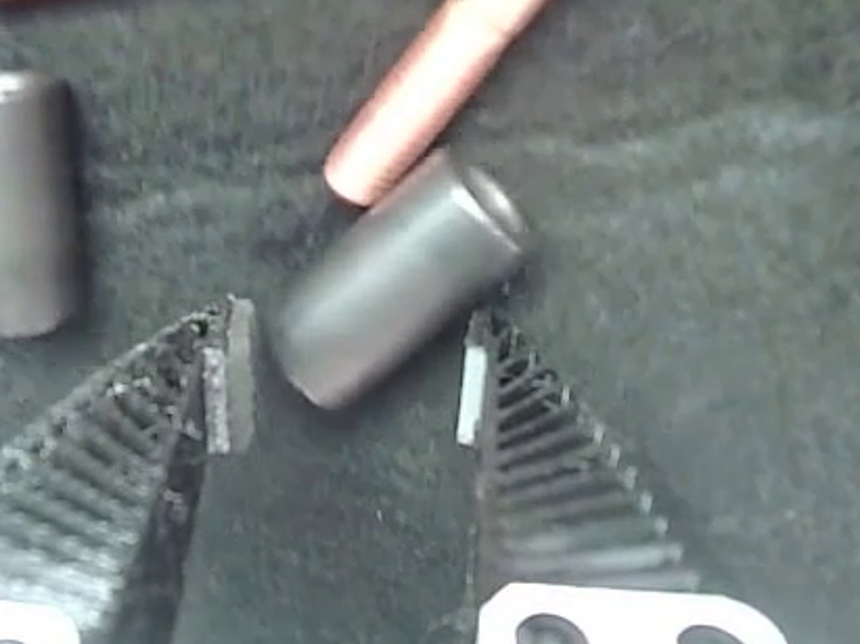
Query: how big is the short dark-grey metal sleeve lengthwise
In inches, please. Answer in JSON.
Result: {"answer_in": 1.6}
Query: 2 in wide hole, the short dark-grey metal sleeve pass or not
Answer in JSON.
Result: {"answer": true}
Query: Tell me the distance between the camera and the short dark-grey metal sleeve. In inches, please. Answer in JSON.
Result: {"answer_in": 4.9}
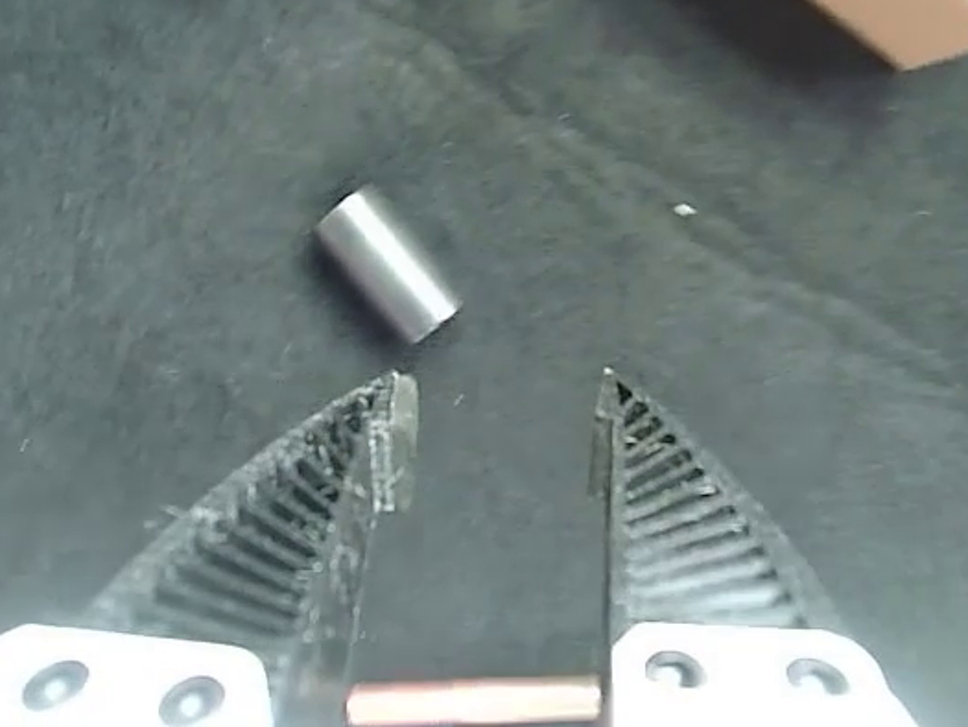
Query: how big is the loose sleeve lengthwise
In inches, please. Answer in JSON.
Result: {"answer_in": 1.4}
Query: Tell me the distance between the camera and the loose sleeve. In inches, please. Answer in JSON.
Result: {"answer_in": 7.5}
